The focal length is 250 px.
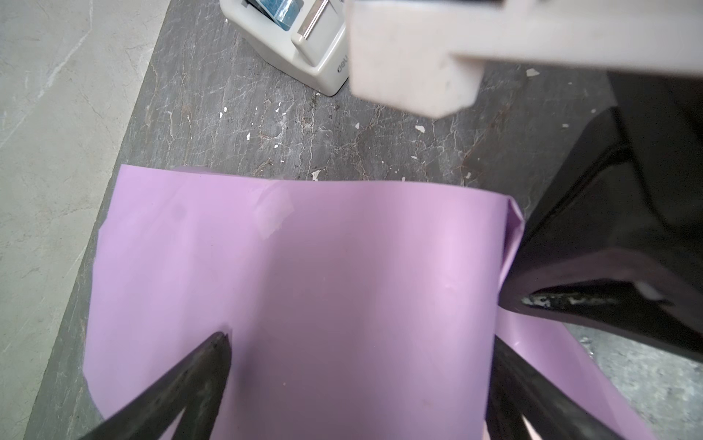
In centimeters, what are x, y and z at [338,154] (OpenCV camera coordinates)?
(-0.9, -3.7, 17.9)

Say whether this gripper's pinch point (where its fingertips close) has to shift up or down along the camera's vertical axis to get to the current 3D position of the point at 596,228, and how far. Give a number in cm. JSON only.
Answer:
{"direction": "up", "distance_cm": 4.6}

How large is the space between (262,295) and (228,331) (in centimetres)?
2.2

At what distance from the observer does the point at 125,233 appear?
139 millimetres

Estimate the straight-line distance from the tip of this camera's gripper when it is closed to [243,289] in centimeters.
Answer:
4.8

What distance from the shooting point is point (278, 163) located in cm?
20.5

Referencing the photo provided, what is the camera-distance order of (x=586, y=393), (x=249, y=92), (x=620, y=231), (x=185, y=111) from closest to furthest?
1. (x=620, y=231)
2. (x=586, y=393)
3. (x=249, y=92)
4. (x=185, y=111)

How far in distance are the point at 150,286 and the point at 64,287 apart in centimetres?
41.0

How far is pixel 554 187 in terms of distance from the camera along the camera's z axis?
0.272 feet

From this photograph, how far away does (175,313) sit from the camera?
114mm

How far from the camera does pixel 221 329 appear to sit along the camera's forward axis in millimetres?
102

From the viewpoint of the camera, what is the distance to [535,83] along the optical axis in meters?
0.13

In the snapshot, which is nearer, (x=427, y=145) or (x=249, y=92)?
(x=427, y=145)

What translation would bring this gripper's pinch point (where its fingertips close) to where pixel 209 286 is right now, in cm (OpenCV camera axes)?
(-6.1, -1.9, 1.4)

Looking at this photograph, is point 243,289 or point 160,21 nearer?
point 243,289

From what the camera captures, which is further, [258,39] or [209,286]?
[258,39]

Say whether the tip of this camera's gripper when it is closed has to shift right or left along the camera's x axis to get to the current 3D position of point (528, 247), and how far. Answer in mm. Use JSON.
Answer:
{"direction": "right", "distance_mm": 65}

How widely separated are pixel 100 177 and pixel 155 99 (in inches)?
6.01

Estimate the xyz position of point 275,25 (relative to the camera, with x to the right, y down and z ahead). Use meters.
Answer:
(-0.055, -0.123, 0.176)

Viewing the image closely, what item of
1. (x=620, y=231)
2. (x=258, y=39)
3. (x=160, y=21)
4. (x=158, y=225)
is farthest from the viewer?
(x=160, y=21)

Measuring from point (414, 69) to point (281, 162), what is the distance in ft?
0.55

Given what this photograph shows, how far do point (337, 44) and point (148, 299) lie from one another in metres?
0.18

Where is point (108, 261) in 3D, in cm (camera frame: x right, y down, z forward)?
(-14.1, 2.9, 14.2)

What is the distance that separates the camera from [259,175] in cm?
21.3

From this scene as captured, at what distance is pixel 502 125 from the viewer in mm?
134

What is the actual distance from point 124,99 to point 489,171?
0.49 metres

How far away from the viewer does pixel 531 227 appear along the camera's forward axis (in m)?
0.09
